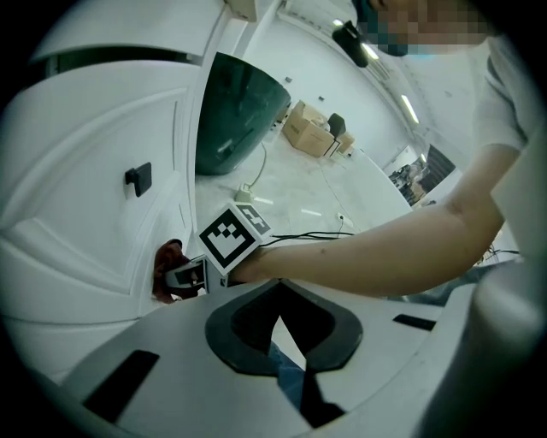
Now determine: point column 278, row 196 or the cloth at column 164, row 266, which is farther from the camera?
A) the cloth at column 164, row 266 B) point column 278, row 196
B
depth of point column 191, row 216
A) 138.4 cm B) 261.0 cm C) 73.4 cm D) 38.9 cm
D
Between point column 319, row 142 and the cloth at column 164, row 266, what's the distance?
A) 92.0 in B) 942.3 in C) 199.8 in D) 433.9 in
A
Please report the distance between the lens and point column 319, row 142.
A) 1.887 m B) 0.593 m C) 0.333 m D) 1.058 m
A
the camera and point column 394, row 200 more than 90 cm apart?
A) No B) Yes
B
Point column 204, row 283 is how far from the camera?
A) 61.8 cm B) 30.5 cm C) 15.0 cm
C
